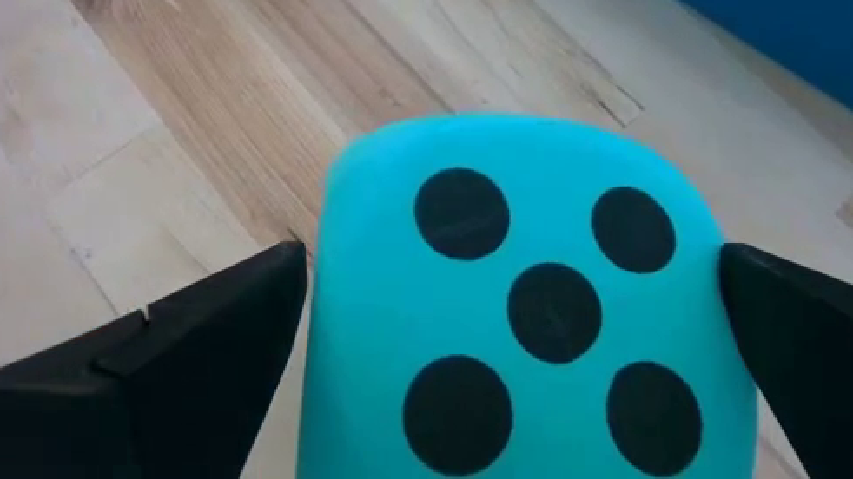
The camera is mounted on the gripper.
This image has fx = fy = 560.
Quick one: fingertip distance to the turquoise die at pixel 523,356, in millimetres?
My estimate: 22 mm.

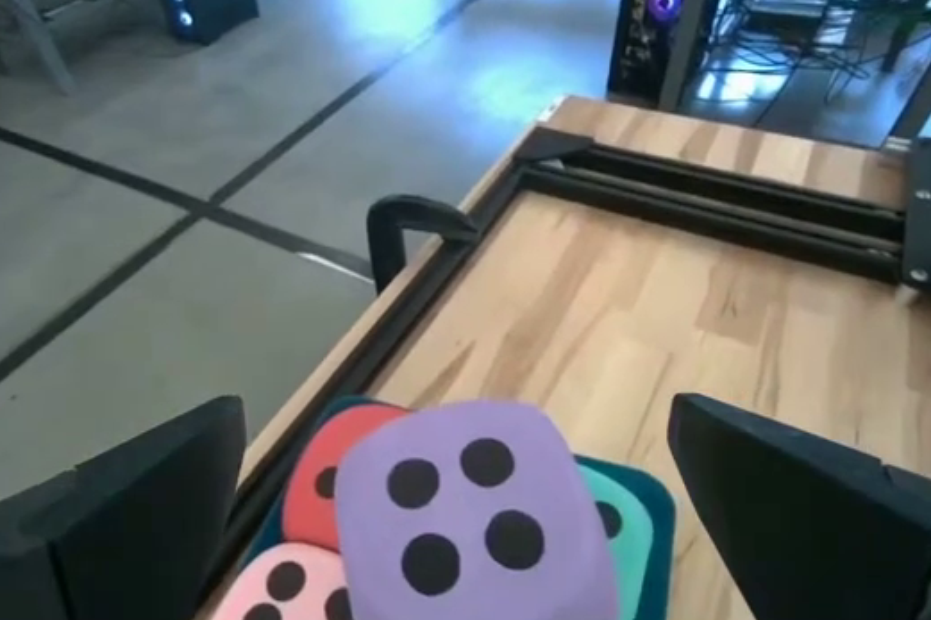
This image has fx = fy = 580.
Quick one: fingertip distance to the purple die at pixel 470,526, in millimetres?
My estimate: 79 mm.

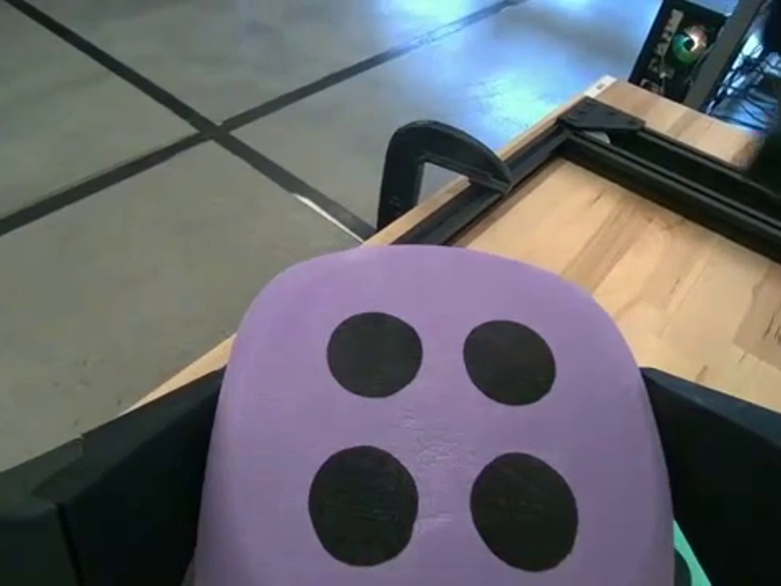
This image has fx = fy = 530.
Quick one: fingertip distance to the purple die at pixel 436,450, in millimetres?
My estimate: 25 mm.

